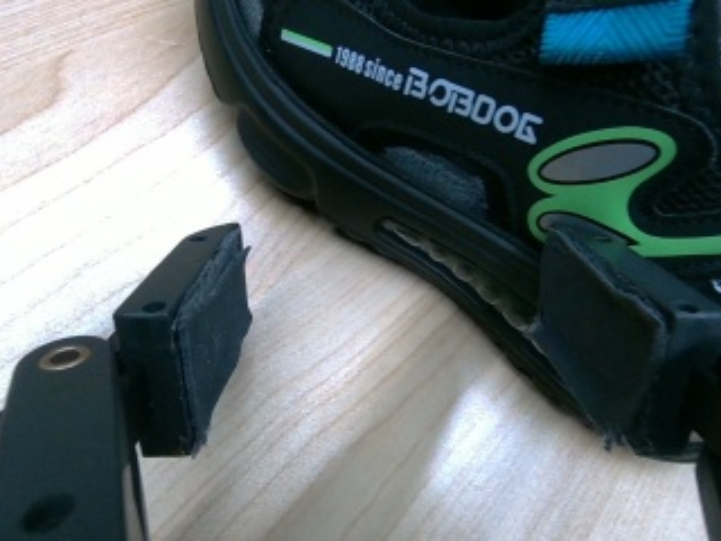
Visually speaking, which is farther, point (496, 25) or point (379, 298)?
point (379, 298)

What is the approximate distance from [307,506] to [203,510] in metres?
0.020

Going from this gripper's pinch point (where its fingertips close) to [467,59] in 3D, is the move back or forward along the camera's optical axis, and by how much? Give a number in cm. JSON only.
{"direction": "back", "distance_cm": 1.9}

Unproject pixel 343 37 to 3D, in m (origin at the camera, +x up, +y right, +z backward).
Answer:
(0.050, -0.004, -0.104)

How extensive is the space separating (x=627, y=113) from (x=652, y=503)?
3.71 inches

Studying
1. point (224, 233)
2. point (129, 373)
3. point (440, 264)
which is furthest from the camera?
point (440, 264)

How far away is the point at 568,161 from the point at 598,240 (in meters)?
0.015

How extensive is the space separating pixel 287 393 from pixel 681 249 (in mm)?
82

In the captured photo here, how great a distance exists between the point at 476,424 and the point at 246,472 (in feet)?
0.176

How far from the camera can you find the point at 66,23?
0.134 metres

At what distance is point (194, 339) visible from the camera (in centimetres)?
7.2

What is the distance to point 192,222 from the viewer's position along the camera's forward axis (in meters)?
0.119

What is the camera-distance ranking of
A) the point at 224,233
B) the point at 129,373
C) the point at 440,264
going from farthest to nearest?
the point at 440,264 > the point at 224,233 > the point at 129,373

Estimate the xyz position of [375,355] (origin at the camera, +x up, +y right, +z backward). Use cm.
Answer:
(-2.0, 0.4, -11.7)

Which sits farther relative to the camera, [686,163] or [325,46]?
[325,46]

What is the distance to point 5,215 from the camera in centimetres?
10.8

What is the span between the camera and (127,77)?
132mm

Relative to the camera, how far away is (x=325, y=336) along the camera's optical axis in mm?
115

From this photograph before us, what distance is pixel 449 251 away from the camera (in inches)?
4.16

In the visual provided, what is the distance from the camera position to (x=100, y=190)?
0.116 metres

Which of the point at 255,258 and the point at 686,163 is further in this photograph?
the point at 255,258

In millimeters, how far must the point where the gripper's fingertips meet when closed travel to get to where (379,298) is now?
19

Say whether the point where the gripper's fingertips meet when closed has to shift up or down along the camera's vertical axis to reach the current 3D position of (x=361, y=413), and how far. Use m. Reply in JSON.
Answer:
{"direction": "down", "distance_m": 0.037}

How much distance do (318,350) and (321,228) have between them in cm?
3.3

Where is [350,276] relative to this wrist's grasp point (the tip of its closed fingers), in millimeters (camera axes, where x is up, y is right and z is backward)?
(-6, -7, -16)

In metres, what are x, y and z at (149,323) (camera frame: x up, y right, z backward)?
(-0.007, -0.028, -0.066)

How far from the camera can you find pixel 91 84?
12.8cm
